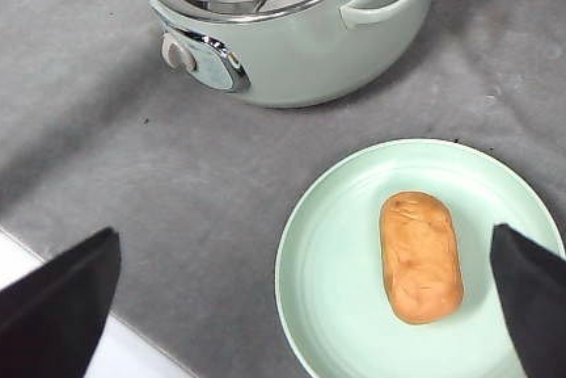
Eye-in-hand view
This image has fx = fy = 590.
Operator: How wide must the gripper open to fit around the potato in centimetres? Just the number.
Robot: 4.9
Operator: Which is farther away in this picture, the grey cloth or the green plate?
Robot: grey cloth
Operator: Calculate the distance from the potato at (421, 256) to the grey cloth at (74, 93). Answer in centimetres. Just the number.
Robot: 42.0
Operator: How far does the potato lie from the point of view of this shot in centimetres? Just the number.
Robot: 39.1
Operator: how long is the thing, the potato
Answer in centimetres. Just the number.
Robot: 9.0
